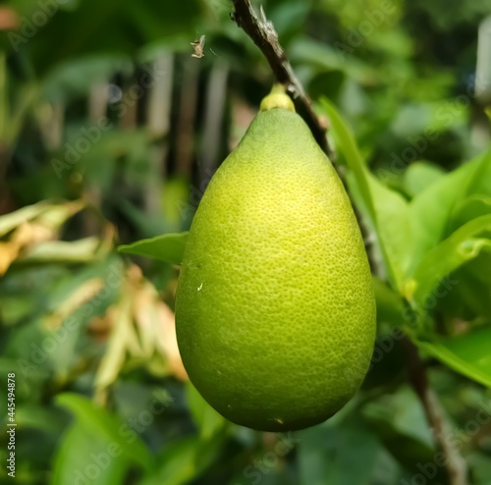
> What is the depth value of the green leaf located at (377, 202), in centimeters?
27.0
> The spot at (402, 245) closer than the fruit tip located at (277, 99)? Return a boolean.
False
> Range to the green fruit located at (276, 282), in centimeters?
20.7
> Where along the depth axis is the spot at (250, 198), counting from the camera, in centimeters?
21.1
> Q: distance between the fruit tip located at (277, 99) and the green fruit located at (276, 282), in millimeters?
47
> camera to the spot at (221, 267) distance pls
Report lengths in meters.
0.209
